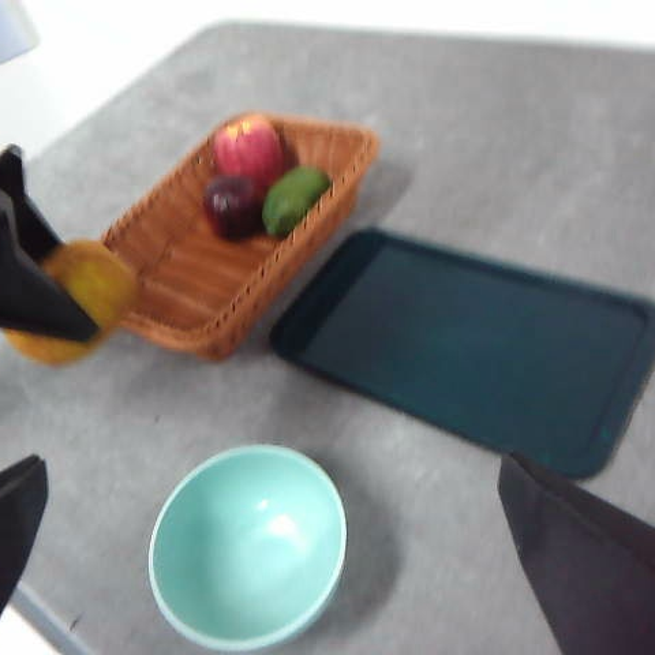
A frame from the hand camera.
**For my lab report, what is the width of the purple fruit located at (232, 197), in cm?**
5.3 centimetres

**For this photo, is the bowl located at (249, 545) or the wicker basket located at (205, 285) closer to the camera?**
The bowl

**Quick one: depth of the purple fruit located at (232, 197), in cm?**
57.1 centimetres

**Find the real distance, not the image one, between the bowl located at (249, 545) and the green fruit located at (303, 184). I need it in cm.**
31.6 centimetres

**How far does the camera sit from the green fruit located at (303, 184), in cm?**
55.9 centimetres

